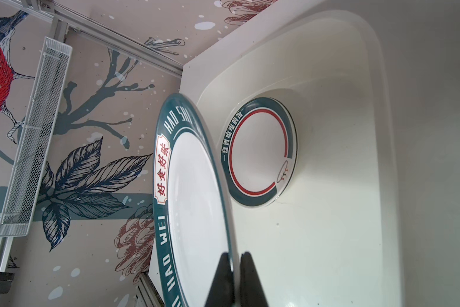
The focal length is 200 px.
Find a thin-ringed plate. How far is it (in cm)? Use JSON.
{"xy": [259, 144], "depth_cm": 35.6}
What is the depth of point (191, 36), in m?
0.593
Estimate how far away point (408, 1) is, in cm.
22.5
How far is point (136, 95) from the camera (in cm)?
70.1
